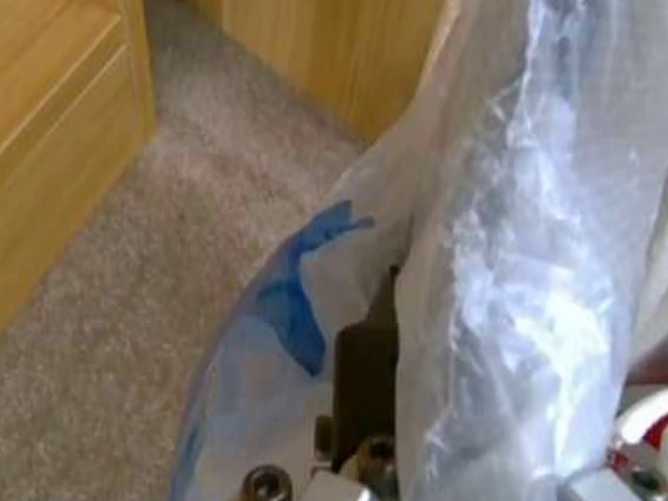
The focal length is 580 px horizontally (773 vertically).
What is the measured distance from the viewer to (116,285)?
37.1 centimetres

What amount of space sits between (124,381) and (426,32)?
254mm

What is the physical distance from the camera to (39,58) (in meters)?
0.321

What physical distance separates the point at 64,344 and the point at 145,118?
5.01 inches

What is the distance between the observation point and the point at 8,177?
0.307 m

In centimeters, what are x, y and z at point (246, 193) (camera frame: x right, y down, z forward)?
(-6.2, -2.9, 41.3)

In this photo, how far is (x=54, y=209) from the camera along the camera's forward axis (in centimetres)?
35.0

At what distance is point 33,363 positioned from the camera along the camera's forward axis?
34.3 centimetres

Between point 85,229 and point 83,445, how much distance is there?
0.110m

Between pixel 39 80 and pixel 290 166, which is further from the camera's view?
pixel 290 166

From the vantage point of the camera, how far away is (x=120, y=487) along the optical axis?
323 millimetres

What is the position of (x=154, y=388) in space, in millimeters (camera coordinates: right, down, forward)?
(-109, 63, 348)

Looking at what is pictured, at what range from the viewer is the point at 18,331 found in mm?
349

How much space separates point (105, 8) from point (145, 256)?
11.4cm

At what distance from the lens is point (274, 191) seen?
41.8 centimetres

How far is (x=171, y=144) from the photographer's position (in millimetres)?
420

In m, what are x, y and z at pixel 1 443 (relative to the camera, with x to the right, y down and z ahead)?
(-0.187, 0.082, 0.322)

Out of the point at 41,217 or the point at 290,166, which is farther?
the point at 290,166

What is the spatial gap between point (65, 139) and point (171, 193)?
8.1cm

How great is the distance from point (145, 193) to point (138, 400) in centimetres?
11.2
